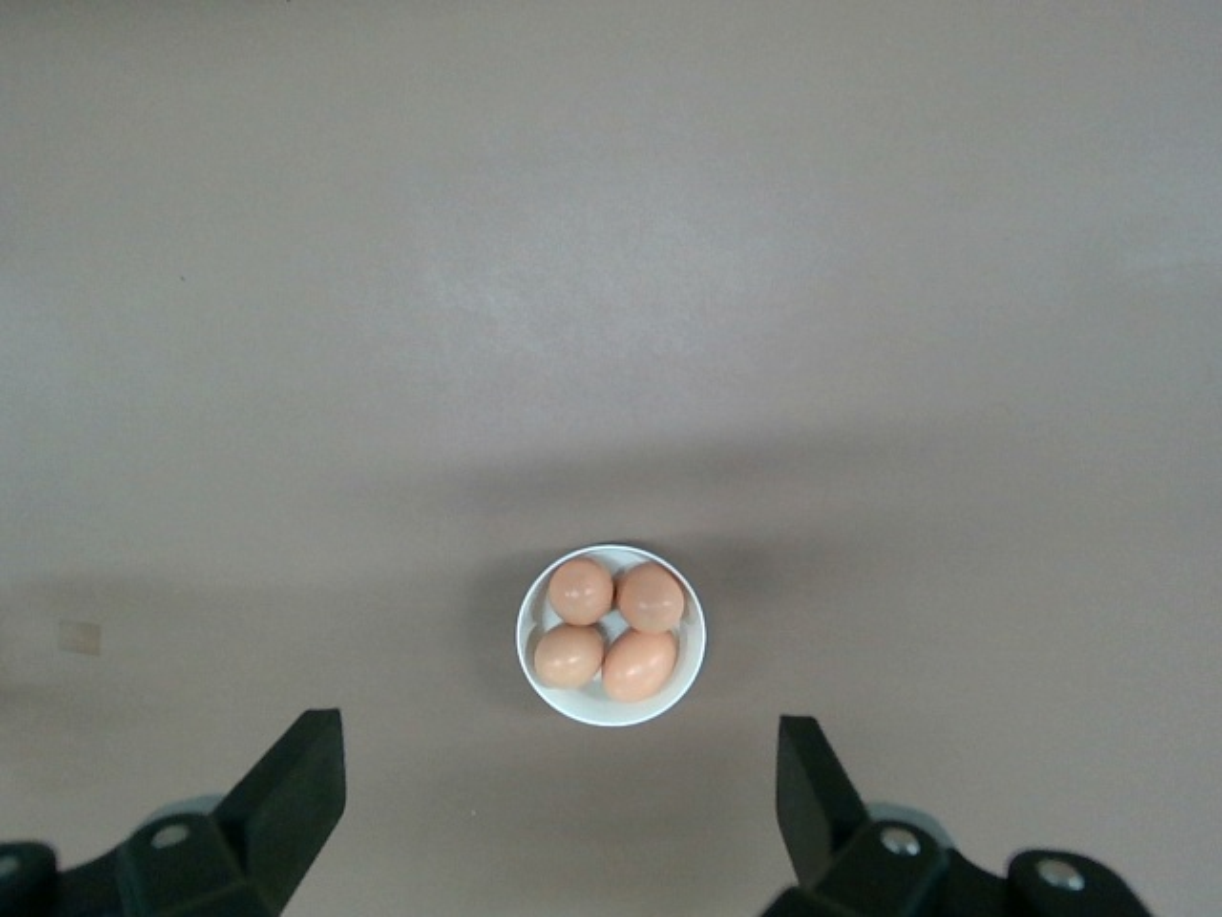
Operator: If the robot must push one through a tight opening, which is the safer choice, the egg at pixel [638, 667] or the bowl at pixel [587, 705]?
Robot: the egg
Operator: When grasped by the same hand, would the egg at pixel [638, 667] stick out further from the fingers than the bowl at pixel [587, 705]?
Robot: no
